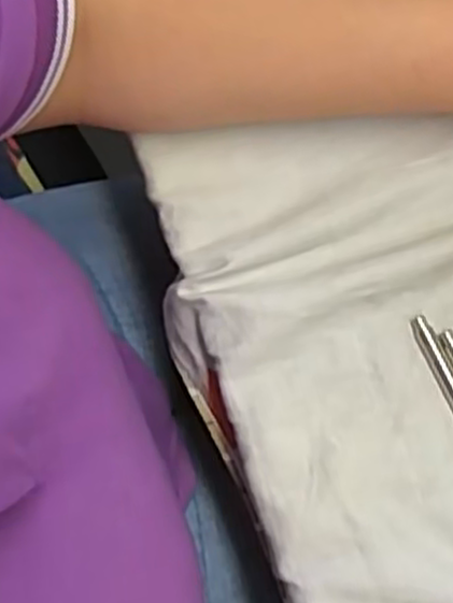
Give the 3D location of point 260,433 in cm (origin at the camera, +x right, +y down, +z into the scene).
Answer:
(1.5, 5.6, 35.0)

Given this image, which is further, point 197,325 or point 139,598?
point 197,325

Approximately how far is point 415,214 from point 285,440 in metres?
0.114

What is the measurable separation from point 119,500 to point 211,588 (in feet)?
0.690

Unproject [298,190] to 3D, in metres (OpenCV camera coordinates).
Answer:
(0.033, -0.050, 0.359)

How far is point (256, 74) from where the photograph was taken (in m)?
0.326

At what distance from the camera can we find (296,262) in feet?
1.170

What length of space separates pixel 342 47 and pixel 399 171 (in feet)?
0.213

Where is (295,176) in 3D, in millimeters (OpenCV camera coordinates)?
(31, -57, 360)

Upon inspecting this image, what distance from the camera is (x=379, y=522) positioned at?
0.338 metres

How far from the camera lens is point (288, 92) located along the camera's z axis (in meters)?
0.335

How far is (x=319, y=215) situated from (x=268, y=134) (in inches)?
1.78

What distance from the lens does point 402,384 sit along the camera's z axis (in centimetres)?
34.9

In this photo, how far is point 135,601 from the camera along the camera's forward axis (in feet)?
1.014

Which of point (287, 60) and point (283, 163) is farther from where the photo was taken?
point (283, 163)

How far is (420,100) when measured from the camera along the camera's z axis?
13.08 inches

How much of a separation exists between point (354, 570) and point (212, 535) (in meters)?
0.191

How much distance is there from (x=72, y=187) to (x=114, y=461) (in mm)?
305

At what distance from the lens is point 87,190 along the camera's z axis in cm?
58.0

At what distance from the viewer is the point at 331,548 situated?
340 millimetres
